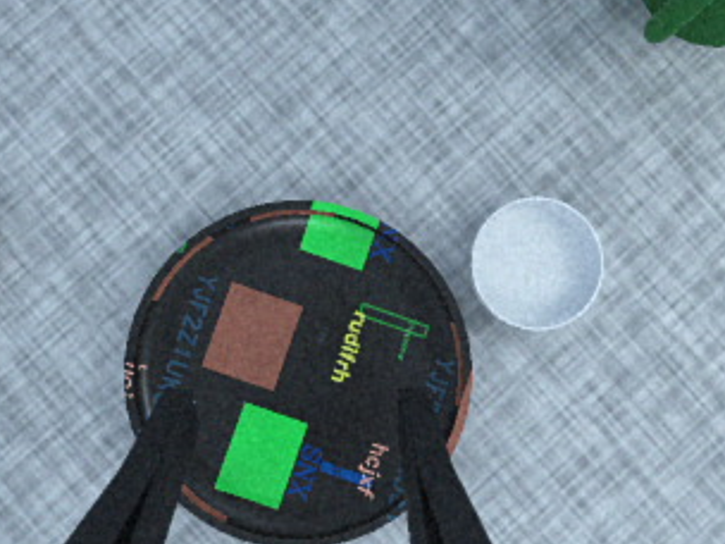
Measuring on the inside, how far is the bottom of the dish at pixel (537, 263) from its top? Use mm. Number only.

9

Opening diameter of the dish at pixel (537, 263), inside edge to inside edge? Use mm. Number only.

52

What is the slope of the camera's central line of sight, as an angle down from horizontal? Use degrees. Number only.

84

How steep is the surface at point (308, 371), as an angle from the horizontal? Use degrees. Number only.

0

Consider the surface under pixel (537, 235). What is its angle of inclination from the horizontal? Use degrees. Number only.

0

